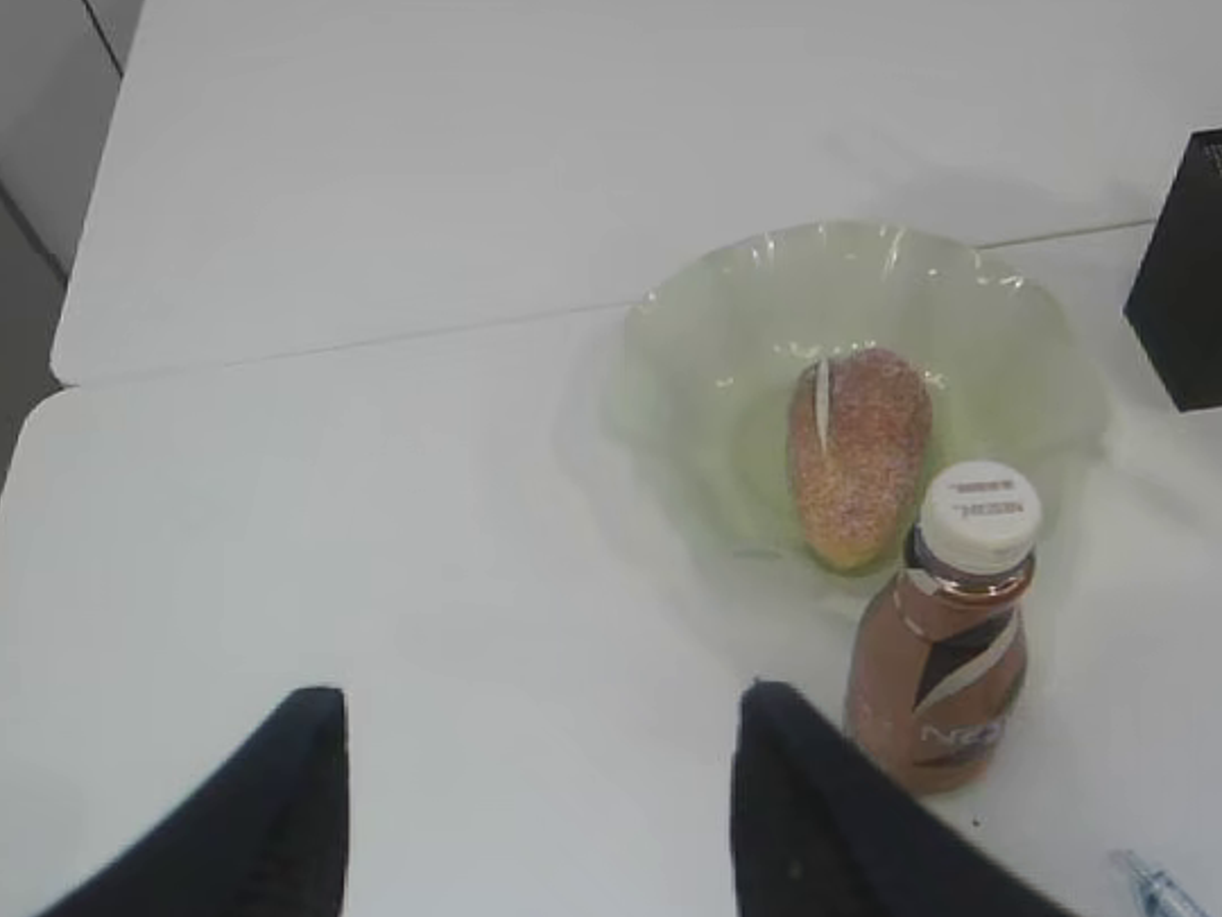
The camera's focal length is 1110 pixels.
The real-world width of the bread is close to 5.6 cm.
In the real world, the longest dimension of the bread is about 10.3 cm.
Between the coffee and the plate, the one closer to the camera is the coffee.
Measured in 3D, the distance from the bread at (856, 451) to the plate at (698, 336) is 12.2 cm.
